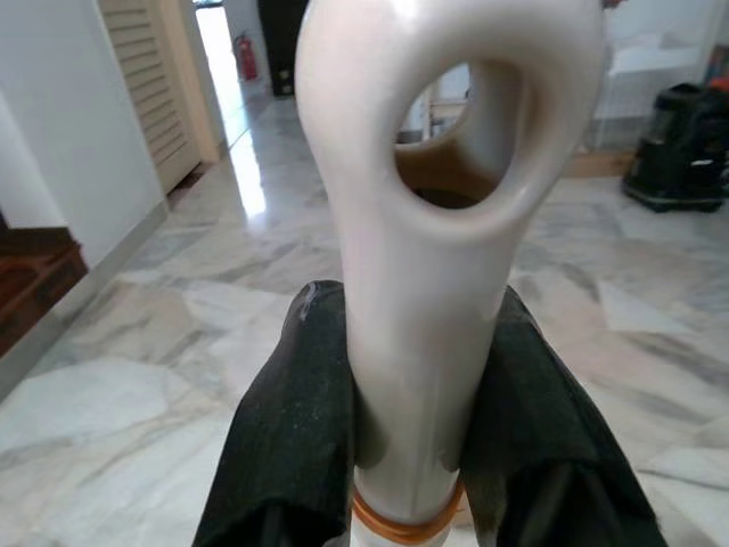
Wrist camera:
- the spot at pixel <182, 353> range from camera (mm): 1258
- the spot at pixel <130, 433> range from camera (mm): 1042
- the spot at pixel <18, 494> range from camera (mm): 945
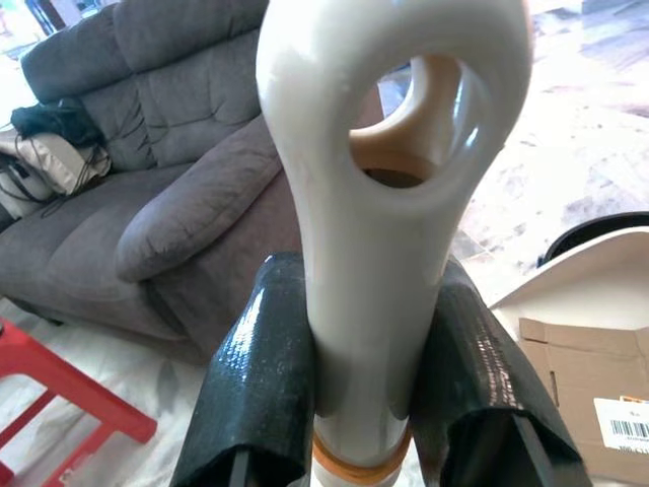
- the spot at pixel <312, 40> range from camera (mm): 62
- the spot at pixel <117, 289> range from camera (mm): 956
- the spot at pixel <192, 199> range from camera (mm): 820
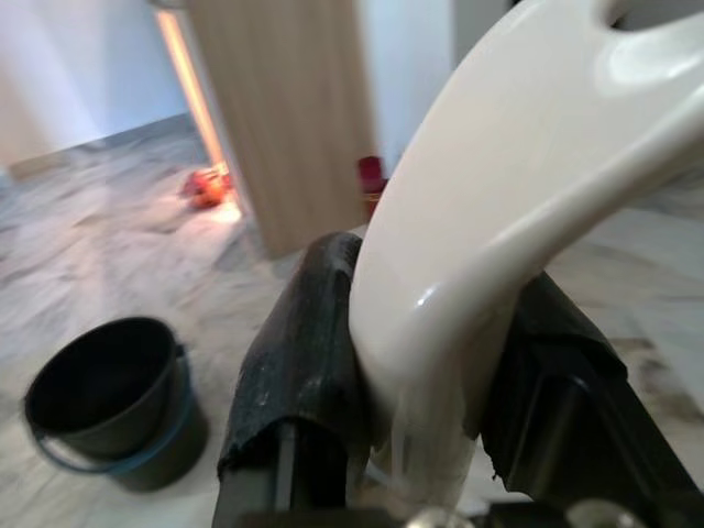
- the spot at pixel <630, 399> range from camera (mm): 71
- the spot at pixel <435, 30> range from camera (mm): 959
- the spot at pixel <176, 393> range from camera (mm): 894
